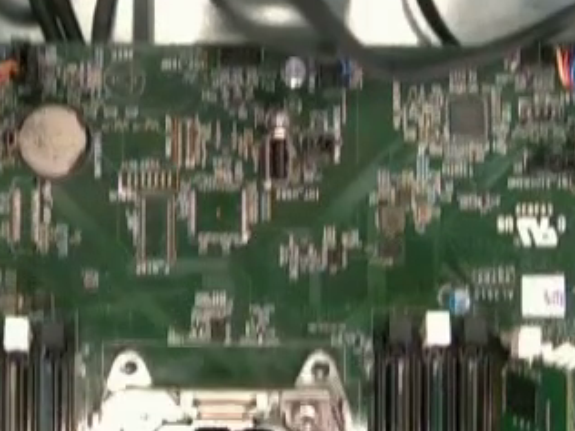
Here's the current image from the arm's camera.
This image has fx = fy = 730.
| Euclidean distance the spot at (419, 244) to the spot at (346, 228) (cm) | 2.2 |
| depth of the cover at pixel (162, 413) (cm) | 20.6 |
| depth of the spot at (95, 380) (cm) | 20.9 |
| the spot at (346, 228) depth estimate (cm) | 21.8 |
